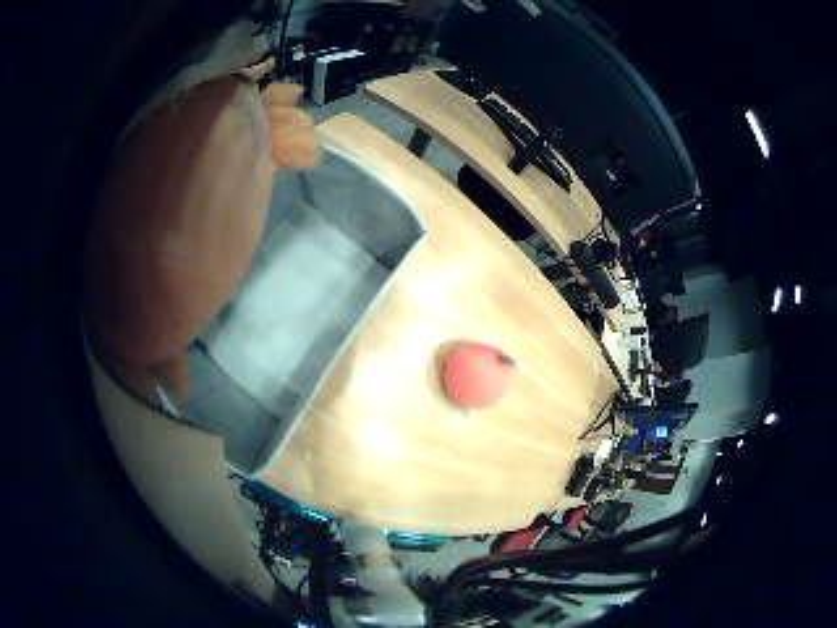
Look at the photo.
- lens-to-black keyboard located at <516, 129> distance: 50.4cm
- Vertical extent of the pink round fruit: 9.2cm
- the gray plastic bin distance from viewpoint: 31.7cm
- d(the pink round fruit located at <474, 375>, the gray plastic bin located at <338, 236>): 32.4cm
